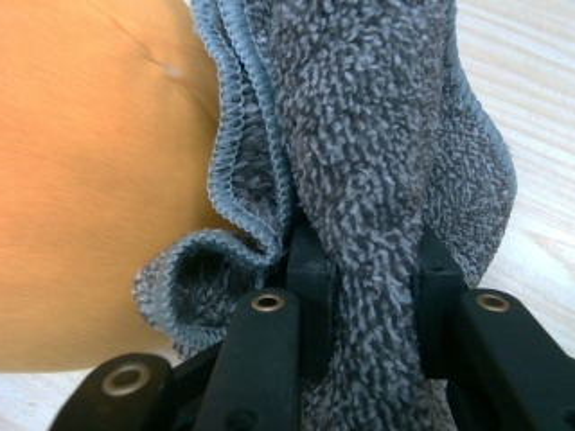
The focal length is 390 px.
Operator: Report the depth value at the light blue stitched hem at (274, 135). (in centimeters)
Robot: 9.3 cm
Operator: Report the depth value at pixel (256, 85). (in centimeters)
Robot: 9.2 cm
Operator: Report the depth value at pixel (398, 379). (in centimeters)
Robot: 7.0 cm
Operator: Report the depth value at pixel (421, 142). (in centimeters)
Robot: 8.5 cm
